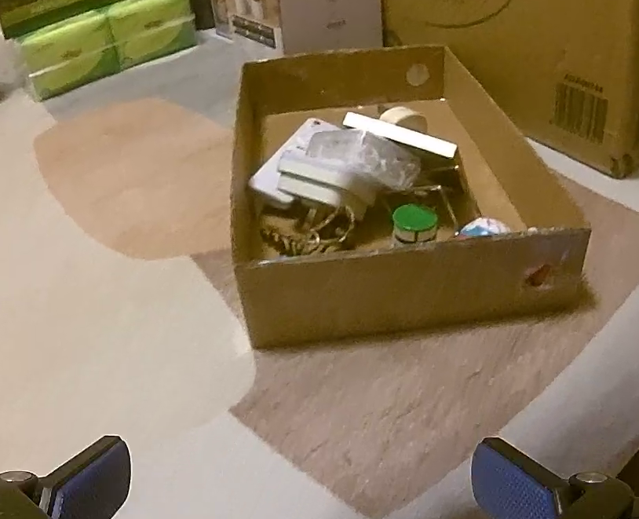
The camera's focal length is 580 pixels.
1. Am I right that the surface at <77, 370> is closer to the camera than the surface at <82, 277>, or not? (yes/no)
Yes.
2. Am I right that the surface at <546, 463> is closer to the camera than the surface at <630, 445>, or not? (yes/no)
Yes.
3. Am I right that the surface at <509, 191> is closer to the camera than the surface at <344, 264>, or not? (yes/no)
No.
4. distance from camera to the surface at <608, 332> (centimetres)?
Approximately 34.4 centimetres.
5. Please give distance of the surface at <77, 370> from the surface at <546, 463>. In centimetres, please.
Approximately 29.3 centimetres.
